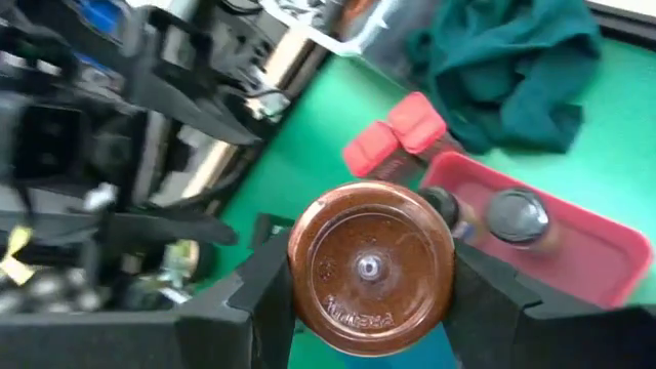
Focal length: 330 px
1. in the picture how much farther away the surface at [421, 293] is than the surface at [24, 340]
5.0cm
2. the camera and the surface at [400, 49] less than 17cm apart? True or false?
False
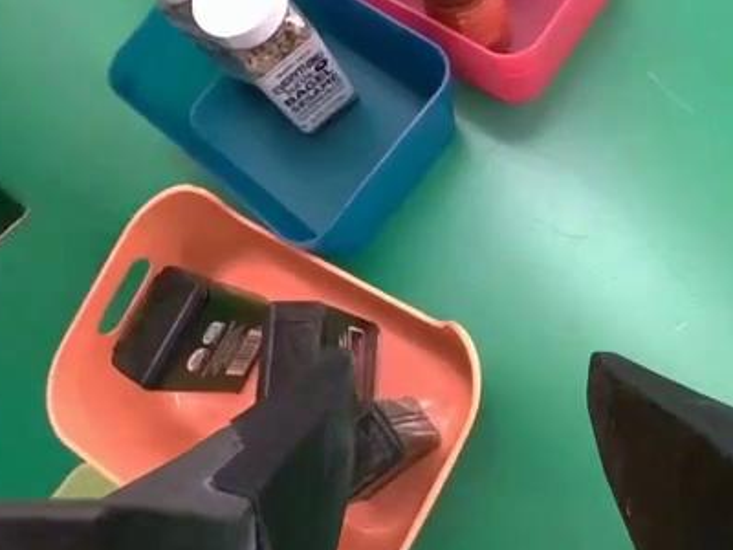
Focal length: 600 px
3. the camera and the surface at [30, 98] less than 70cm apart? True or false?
True
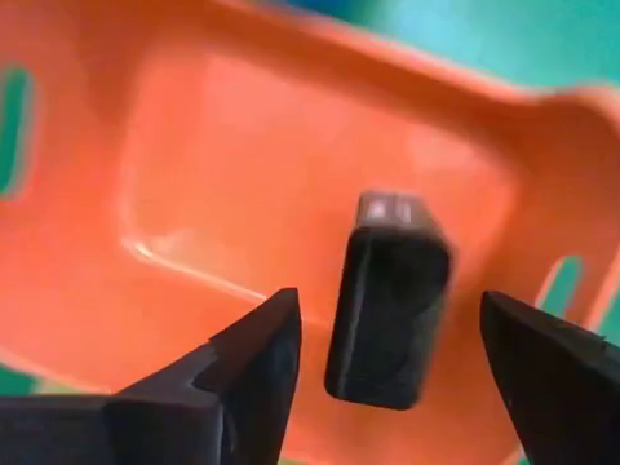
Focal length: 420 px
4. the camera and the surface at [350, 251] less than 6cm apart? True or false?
False
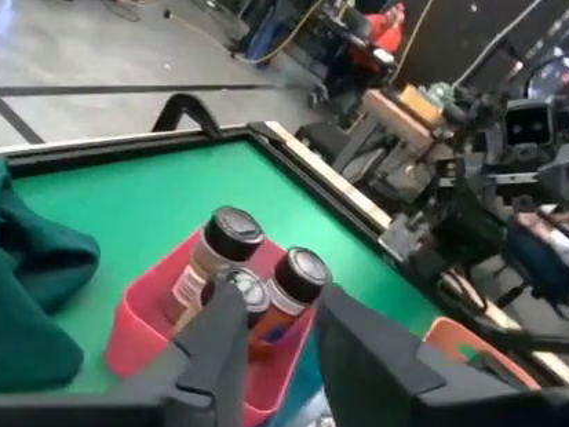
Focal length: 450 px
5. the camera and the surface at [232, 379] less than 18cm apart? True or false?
True
